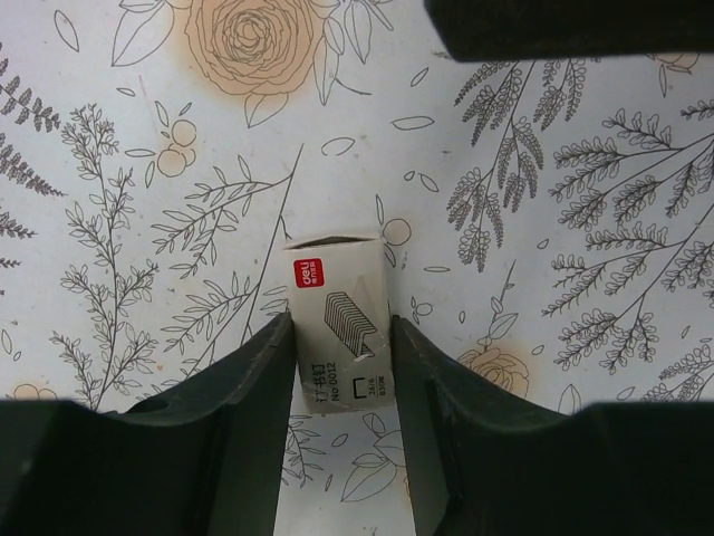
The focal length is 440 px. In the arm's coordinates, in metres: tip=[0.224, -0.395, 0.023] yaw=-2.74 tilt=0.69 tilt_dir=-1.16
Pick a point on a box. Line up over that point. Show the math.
Box: at (338, 274)
Going straight down, the gripper lands at: (344, 324)
Gap right in the picture ~ -0.001 m
Gap up in the picture ~ 0.021 m
Picture right, in the arm's axes = (cos(yaw), sin(yaw)) = (cos(-2.74), sin(-2.74)) = (-0.920, -0.391)
Picture up, in the arm's axes = (-sin(yaw), cos(yaw)) = (0.391, -0.920)
Move = gap right * picture right + gap up * picture up = -0.001 * (-0.920, -0.391) + 0.021 * (0.391, -0.920) = (0.009, -0.019) m
Goal = tip + move = (0.224, -0.395) + (0.009, -0.019) = (0.233, -0.414) m
Distance to move = sqrt(0.009**2 + (-0.019)**2) = 0.021 m
Lined up to begin with (within 0.02 m)? 0.021 >= 0.02, so no
